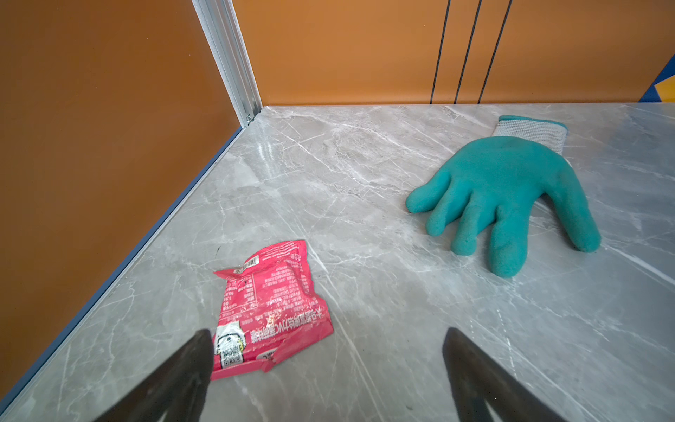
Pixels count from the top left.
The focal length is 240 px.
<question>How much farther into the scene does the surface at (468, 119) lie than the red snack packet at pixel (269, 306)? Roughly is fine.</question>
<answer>The surface at (468, 119) is farther by 16cm.</answer>
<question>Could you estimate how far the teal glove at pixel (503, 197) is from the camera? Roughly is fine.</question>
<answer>Somewhere near 21cm.</answer>
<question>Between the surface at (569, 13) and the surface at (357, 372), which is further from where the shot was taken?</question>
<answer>It would be the surface at (569, 13).</answer>
